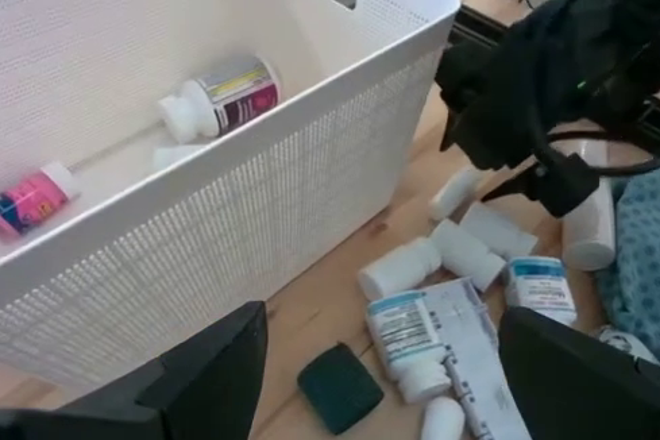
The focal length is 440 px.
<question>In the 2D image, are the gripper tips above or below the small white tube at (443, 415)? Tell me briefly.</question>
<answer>In the 2D image, the gripper tips are above the small white tube at (443, 415).</answer>
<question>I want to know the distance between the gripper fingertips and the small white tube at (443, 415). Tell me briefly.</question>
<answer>10.1 in in a straight line.</answer>
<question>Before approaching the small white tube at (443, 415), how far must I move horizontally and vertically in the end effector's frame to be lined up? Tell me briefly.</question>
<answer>You'd move 2.6 in to the right and 7.1 in down.</answer>
